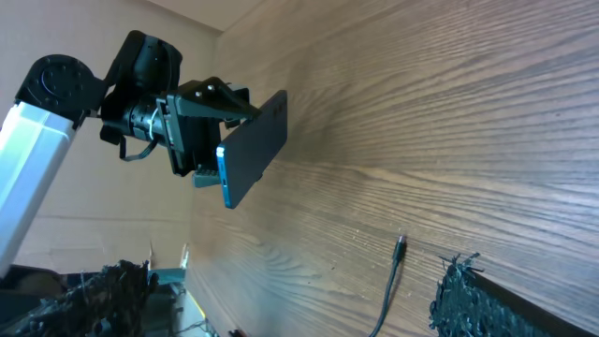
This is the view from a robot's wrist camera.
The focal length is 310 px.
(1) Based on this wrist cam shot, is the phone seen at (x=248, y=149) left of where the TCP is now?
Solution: yes
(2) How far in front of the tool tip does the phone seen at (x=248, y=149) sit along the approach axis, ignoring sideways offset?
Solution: Looks like 22.0cm.
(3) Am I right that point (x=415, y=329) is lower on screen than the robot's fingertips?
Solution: Yes.
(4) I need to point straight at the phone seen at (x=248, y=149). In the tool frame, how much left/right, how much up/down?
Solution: Go 5.1cm left and 4.2cm down.
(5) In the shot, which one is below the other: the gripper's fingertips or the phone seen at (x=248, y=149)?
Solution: In the shot, the gripper's fingertips are below the phone seen at (x=248, y=149).
